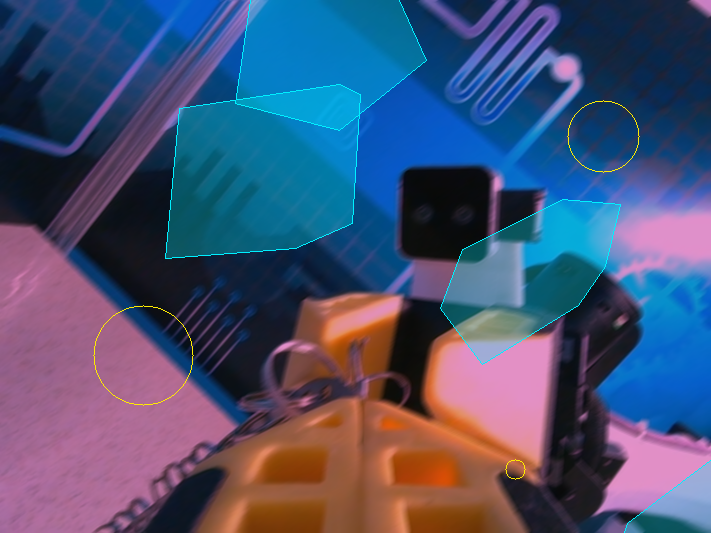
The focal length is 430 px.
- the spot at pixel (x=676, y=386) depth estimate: 65.2 centimetres
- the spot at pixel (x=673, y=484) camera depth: 32.4 centimetres
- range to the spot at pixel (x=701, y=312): 64.4 centimetres
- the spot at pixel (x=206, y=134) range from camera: 74.2 centimetres
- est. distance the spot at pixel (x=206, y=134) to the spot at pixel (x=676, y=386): 85.6 centimetres
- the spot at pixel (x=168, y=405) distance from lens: 60.2 centimetres
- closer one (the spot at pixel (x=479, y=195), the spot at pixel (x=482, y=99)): the spot at pixel (x=479, y=195)
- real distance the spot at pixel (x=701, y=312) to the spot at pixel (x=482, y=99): 46.3 centimetres
